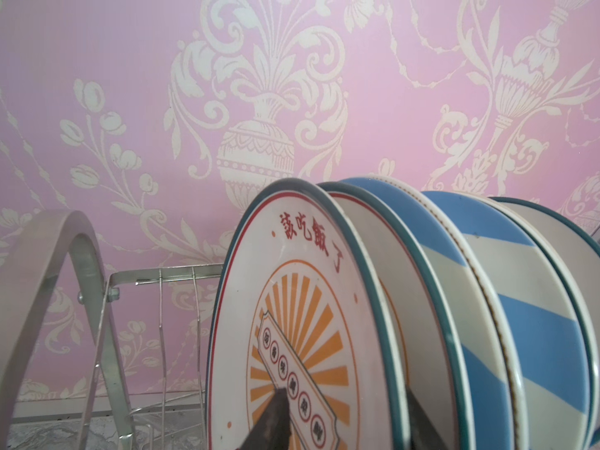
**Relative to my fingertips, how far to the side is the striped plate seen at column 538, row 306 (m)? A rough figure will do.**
0.10 metres to the right.

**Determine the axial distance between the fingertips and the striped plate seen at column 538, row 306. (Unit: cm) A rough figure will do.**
The striped plate seen at column 538, row 306: 5 centimetres.

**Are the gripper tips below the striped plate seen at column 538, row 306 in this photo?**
Yes.

